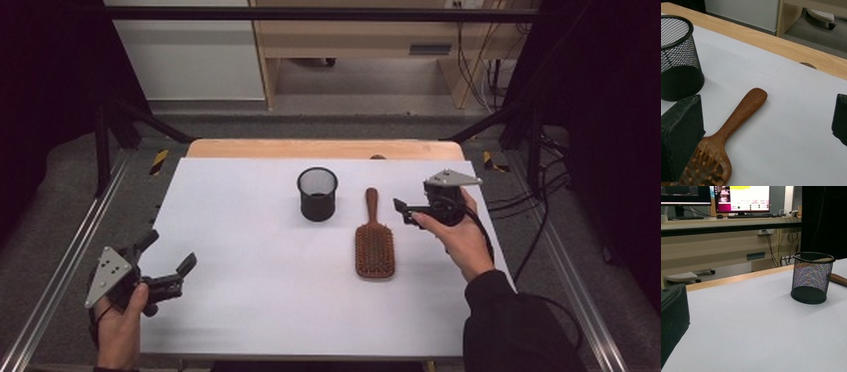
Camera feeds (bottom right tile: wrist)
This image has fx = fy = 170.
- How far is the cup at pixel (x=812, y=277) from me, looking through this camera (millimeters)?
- 347 millimeters
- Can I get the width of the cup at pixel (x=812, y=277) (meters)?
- 0.077 meters
